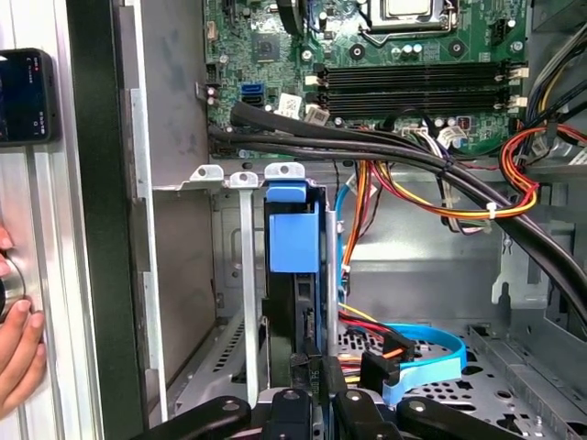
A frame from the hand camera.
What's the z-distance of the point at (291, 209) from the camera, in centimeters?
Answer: 16.0 cm
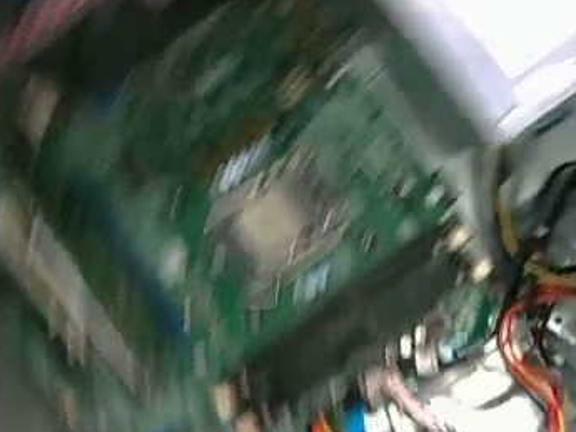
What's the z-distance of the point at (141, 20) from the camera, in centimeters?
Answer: 28.1 cm
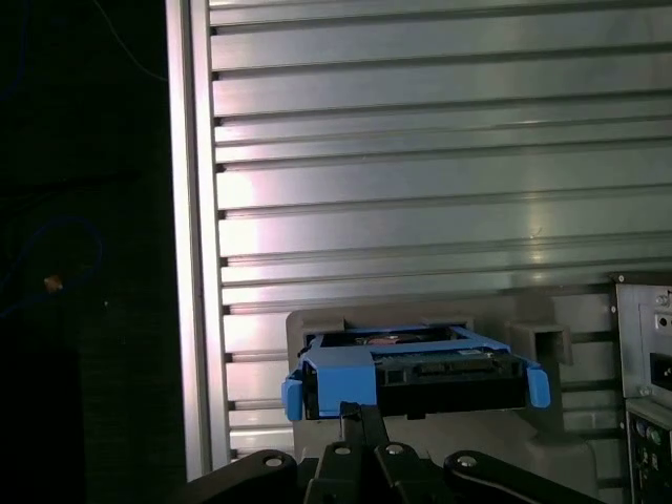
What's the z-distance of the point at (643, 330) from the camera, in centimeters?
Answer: 32.0 cm
